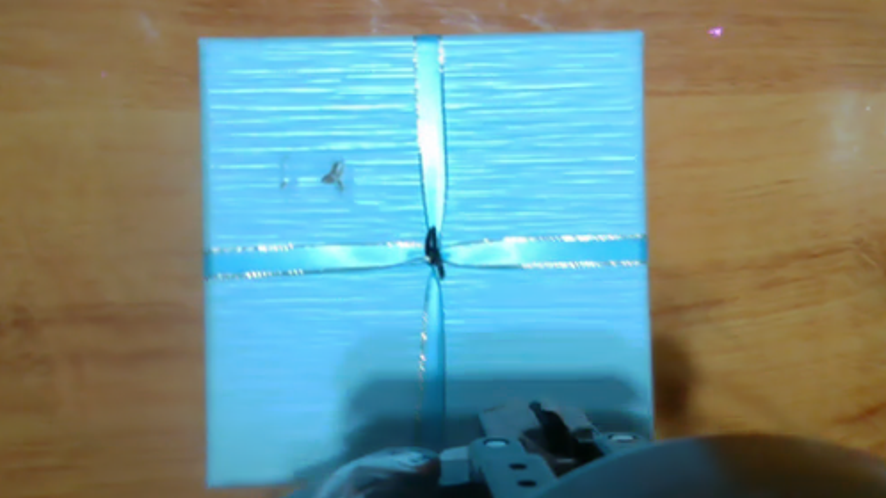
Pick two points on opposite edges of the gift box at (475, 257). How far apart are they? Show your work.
Actual size ≈ 14.8 cm
Opposite edges: (205, 262), (646, 255)
Size in the image = √((646 - 205)² + (262 - 255)²) = 441 px
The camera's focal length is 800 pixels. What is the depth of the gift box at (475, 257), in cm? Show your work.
Depth = focal length · actual size / size in the image = 800 · 14.8 / 441 = 26.8 cm
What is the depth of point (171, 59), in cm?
34.8
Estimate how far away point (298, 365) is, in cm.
26.9
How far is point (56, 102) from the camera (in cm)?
34.8
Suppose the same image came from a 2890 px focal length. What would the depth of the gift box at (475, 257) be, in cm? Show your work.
Depth = focal length · actual size / size in the image = 2890 · 14.8 / 441 = 97.0 cm
